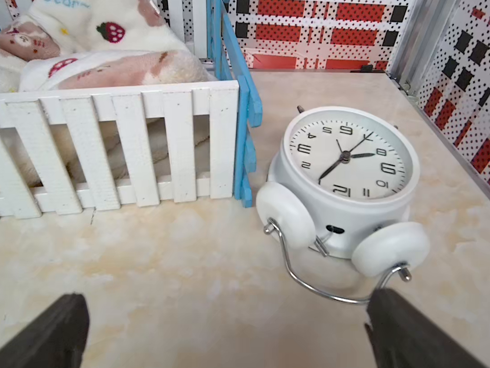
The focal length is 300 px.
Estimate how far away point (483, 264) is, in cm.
22.9
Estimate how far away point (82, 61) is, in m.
0.25
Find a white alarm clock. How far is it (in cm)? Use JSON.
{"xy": [336, 195], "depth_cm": 20.4}
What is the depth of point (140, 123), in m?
0.20
